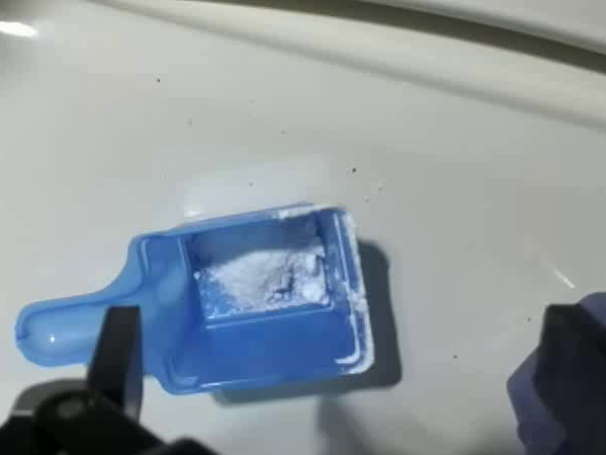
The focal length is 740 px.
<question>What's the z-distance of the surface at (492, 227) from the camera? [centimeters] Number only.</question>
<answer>30.2</answer>
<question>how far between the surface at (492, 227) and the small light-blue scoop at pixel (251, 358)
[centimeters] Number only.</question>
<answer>10.7</answer>
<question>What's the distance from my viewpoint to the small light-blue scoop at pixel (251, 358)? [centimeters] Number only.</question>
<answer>27.7</answer>
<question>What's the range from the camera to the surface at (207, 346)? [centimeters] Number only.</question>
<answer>28.1</answer>
